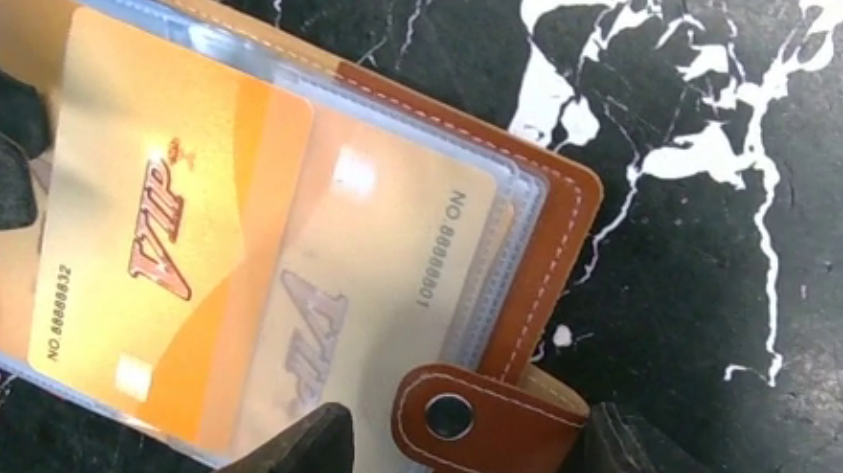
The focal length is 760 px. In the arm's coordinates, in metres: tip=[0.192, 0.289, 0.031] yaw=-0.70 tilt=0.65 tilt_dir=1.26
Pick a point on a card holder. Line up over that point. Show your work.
Card holder: at (476, 420)
Where the gripper would land: (468, 417)
Error right in the picture ≈ 0.002 m
Error up in the picture ≈ -0.001 m
Picture right, in the arm's axes = (cos(yaw), sin(yaw)) = (cos(-0.70), sin(-0.70)) = (0.765, -0.644)
Picture up, in the arm's axes = (-sin(yaw), cos(yaw)) = (0.644, 0.765)
Move = error right × picture right + error up × picture up = 0.002 × (0.765, -0.644) + (-0.001) × (0.644, 0.765) = (0.001, -0.002) m
Goal = tip + move = (0.192, 0.289) + (0.001, -0.002) = (0.193, 0.287) m
Length of the move = √(0.001² + (-0.002)²) = 0.002 m
Lined up already (within 0.02 m)? 0.002 < 0.02, so yes
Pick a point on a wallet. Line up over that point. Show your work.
Wallet: at (274, 234)
Where the gripper would land: (468, 417)
Error right in the picture ≈ -0.042 m
Error up in the picture ≈ 0.034 m
Picture right, in the arm's axes = (cos(yaw), sin(yaw)) = (cos(-0.70), sin(-0.70)) = (0.765, -0.644)
Picture up, in the arm's axes = (-sin(yaw), cos(yaw)) = (0.644, 0.765)
Move = error right × picture right + error up × picture up = -0.042 × (0.765, -0.644) + 0.034 × (0.644, 0.765) = (-0.010, 0.053) m
Goal = tip + move = (0.192, 0.289) + (-0.010, 0.053) = (0.182, 0.342) m
Length of the move = √((-0.010)² + 0.053²) = 0.054 m
Lined up already (within 0.02 m)? 0.054 ≥ 0.02, so no
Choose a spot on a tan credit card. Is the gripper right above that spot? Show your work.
Tan credit card: at (177, 152)
Where the gripper would land: (468, 417)
Error right in the picture ≈ -0.062 m
Error up in the picture ≈ 0.050 m
Picture right, in the arm's axes = (cos(yaw), sin(yaw)) = (cos(-0.70), sin(-0.70)) = (0.765, -0.644)
Picture up, in the arm's axes = (-sin(yaw), cos(yaw)) = (0.644, 0.765)
Move = error right × picture right + error up × picture up = -0.062 × (0.765, -0.644) + 0.050 × (0.644, 0.765) = (-0.015, 0.078) m
Goal = tip + move = (0.192, 0.289) + (-0.015, 0.078) = (0.177, 0.367) m
Length of the move = √((-0.015)² + 0.078²) = 0.079 m
Lined up (within 0.02 m)? 0.079 ≥ 0.02, so no
